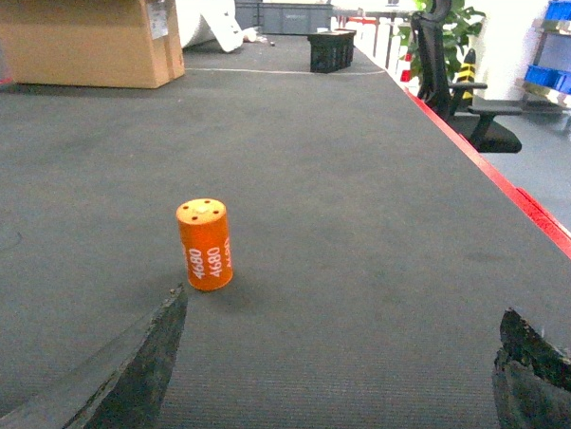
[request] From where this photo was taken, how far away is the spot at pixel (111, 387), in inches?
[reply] 2.7 inches
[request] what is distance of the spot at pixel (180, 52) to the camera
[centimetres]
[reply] 132.3 centimetres
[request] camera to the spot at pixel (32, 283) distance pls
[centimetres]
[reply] 38.5 centimetres
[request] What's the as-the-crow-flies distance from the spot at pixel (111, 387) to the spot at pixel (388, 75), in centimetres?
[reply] 151.9 centimetres
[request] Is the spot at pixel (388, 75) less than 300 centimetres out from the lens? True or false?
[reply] true
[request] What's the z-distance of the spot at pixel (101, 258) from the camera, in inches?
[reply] 16.6 inches
